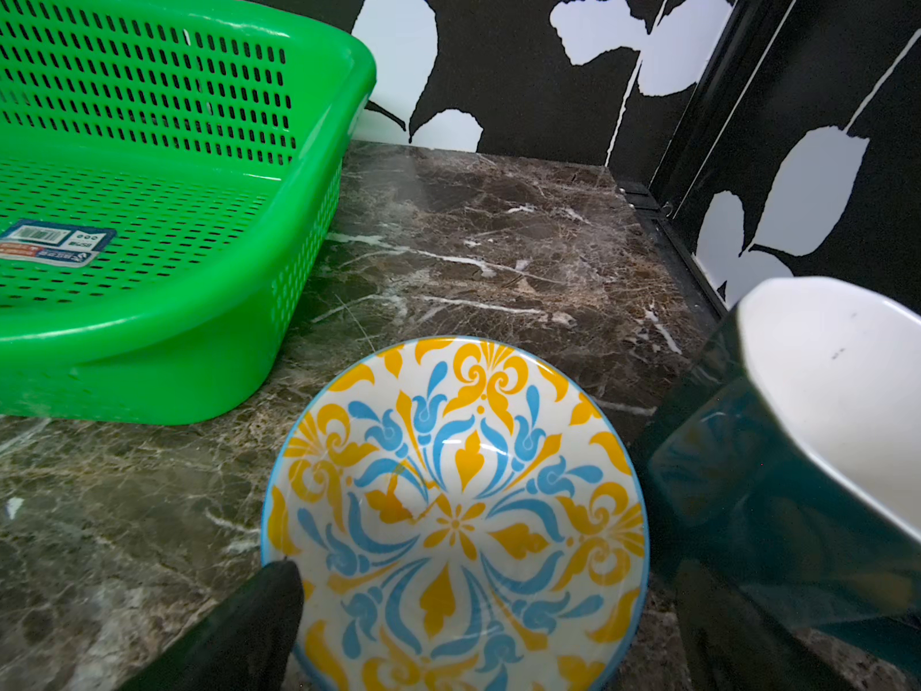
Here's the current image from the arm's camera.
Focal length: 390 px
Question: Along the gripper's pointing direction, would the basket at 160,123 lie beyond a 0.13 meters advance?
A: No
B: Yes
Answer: B

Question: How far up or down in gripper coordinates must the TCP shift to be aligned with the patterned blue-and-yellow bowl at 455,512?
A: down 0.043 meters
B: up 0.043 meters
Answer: A

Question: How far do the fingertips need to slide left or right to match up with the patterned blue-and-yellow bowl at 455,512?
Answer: Left 0.013 meters

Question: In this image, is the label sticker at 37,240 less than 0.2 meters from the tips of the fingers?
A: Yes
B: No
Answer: B

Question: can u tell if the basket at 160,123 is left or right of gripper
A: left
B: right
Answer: A

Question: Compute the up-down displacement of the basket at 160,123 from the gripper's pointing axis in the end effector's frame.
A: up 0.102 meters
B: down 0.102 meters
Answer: A

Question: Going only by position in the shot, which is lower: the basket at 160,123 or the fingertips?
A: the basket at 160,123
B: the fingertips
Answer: B

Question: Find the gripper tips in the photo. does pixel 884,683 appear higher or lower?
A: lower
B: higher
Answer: A

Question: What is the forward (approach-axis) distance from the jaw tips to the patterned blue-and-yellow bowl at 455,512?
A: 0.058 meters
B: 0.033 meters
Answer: A

